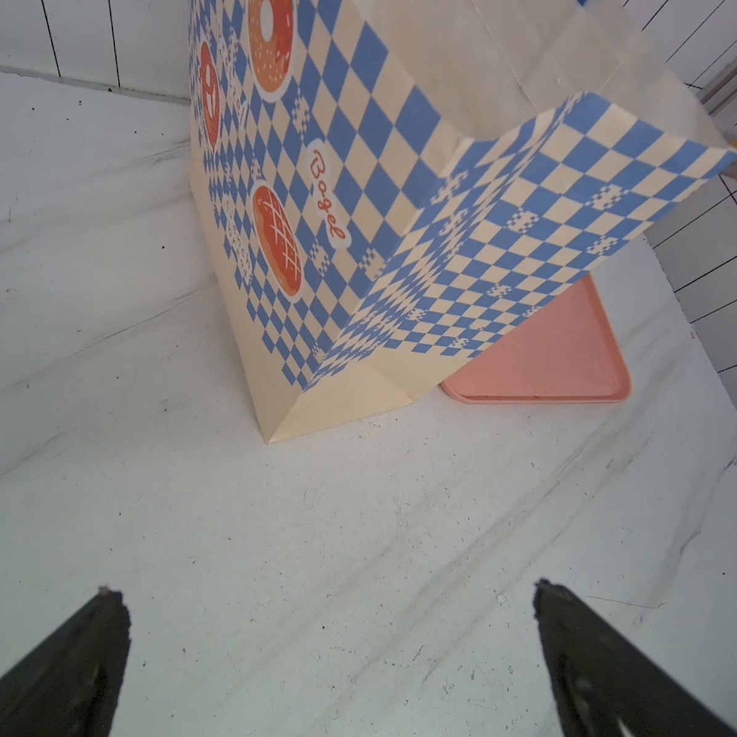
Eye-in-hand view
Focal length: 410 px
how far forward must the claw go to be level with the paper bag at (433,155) ~5.3 cm
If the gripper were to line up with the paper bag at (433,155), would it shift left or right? right
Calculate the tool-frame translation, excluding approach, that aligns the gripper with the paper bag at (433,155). right: 2.9 cm, up: 8.6 cm
